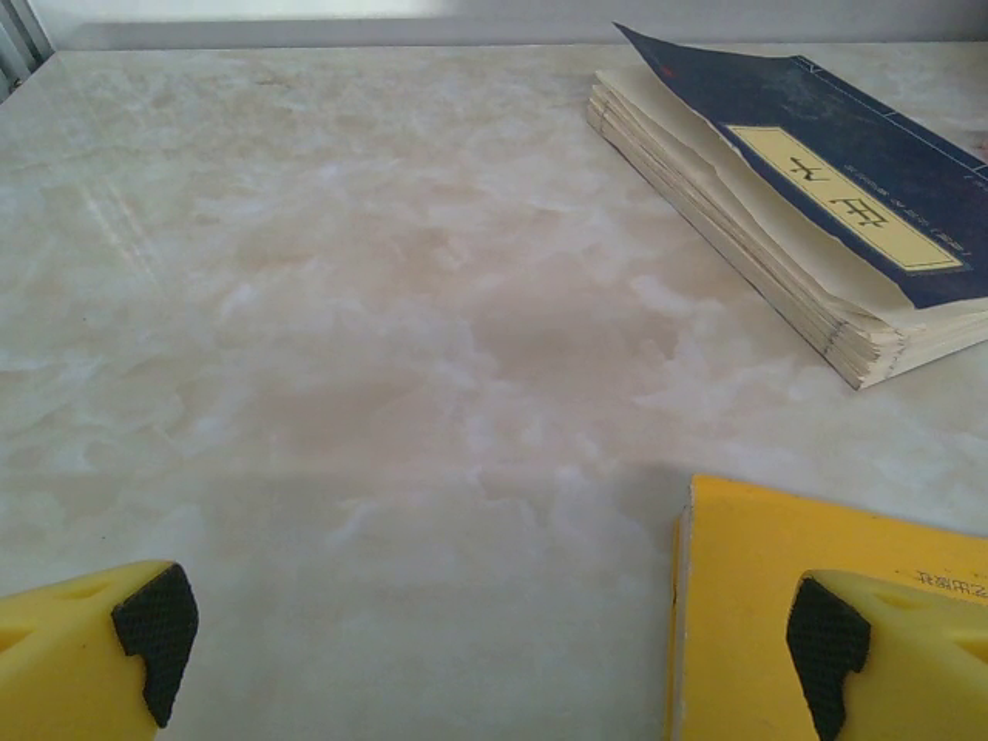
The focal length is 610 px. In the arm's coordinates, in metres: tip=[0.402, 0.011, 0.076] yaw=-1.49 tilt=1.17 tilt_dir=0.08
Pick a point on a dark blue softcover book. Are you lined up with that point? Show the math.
Dark blue softcover book: pixel (803, 201)
Where the gripper would land if it went straight down: (485, 699)
Gap right in the image ≈ 0.106 m
Gap up in the image ≈ 0.144 m
Image right, in the arm's axes = (cos(yaw), sin(yaw)) = (cos(-1.49), sin(-1.49)) = (0.081, -0.997)
Image up, in the arm's axes = (-sin(yaw), cos(yaw)) = (0.997, 0.081)
Move = gap right * image right + gap up * image up = 0.106 * (0.081, -0.997) + 0.144 * (0.997, 0.081) = (0.152, -0.094) m
Target = tip + move = (0.402, 0.011) + (0.152, -0.094) = (0.554, -0.083) m
Distance to move = sqrt(0.152^2 + (-0.094)^2) = 0.179 m
Lined up (within 0.02 m)? 0.179 >= 0.02, so no
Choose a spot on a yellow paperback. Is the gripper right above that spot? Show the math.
Yellow paperback: pixel (744, 599)
Where the gripper would land if it went straight down: (485, 699)
Gap right in the image ≈ 0.057 m
Gap up in the image ≈ 0.015 m
Image right, in the arm's axes = (cos(yaw), sin(yaw)) = (cos(-1.49), sin(-1.49)) = (0.081, -0.997)
Image up, in the arm's axes = (-sin(yaw), cos(yaw)) = (0.997, 0.081)
Move = gap right * image right + gap up * image up = 0.057 * (0.081, -0.997) + 0.015 * (0.997, 0.081) = (0.020, -0.056) m
Target = tip + move = (0.402, 0.011) + (0.020, -0.056) = (0.422, -0.045) m
Distance to move = sqrt(0.020^2 + (-0.056)^2) = 0.059 m
Lined up (within 0.02 m)? 0.059 >= 0.02, so no
